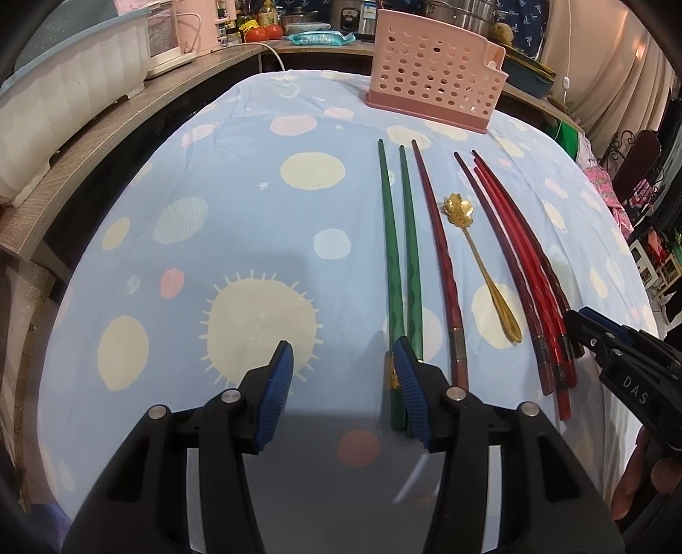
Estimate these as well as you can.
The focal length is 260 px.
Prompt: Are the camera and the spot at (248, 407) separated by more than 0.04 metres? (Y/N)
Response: Y

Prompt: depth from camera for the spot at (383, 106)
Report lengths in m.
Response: Close to 0.296 metres.

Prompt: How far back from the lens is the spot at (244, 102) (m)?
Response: Its depth is about 0.280 metres.

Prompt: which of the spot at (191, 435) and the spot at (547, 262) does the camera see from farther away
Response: The spot at (547, 262) lies farther out.

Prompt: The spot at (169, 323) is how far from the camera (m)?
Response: 0.126 metres or so.

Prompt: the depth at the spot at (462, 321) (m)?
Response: Roughly 0.141 metres.

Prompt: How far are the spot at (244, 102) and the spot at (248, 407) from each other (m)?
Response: Best guess: 0.362 metres.

